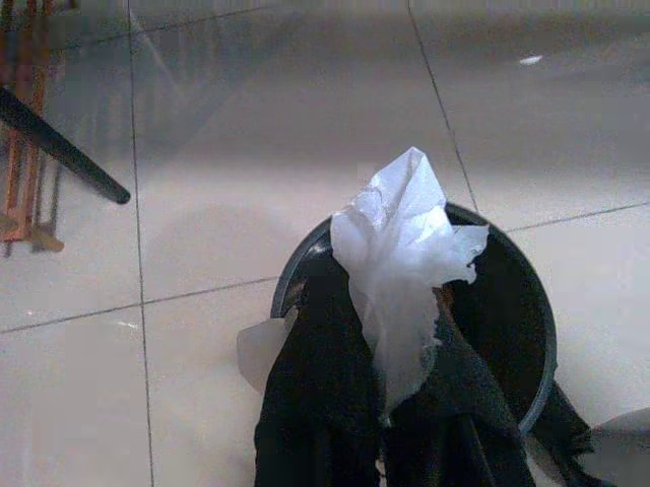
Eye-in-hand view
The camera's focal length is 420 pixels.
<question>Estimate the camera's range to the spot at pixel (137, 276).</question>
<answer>63.6cm.</answer>
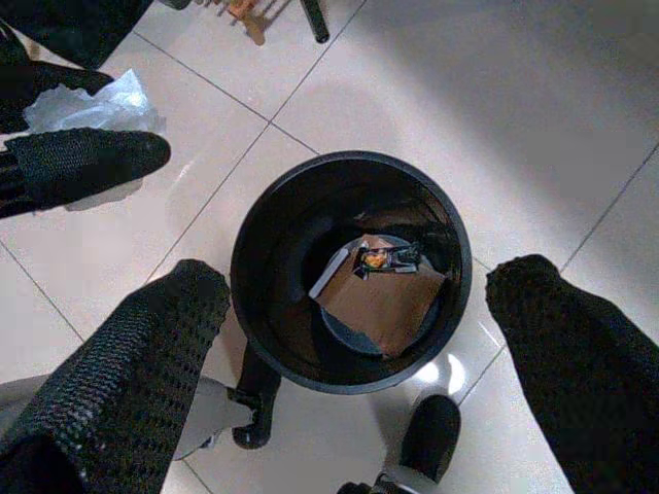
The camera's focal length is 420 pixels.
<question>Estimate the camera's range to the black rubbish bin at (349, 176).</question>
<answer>48.0cm.</answer>
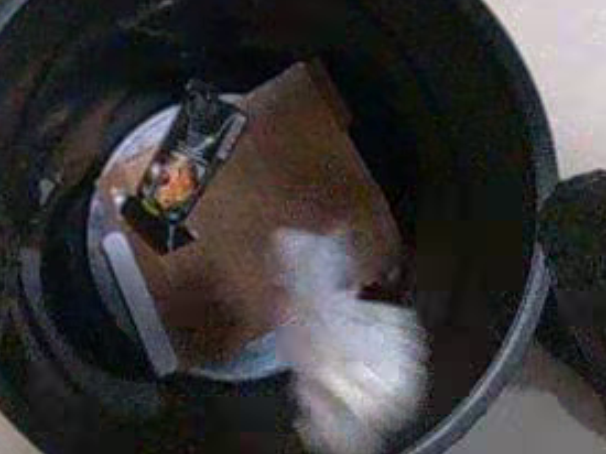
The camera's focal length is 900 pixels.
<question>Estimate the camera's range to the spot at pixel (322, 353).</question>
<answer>53.5cm.</answer>
